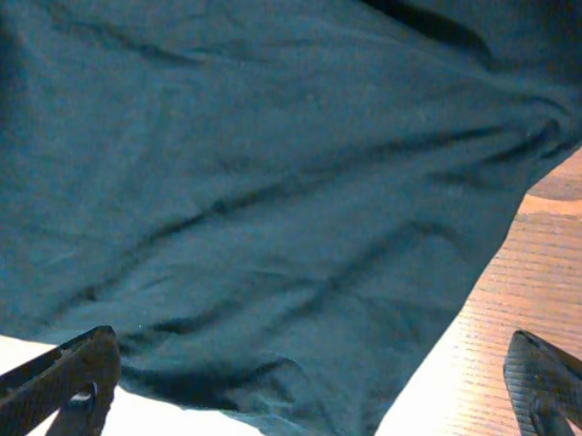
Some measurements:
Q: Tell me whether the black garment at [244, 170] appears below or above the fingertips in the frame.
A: In the frame, the black garment at [244, 170] is above the fingertips.
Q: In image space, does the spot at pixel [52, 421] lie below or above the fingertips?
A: The spot at pixel [52, 421] appears below the fingertips in the picture.
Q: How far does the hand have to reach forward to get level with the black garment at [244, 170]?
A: 142 mm or so.
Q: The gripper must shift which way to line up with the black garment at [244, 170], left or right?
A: Going by the photo, left.
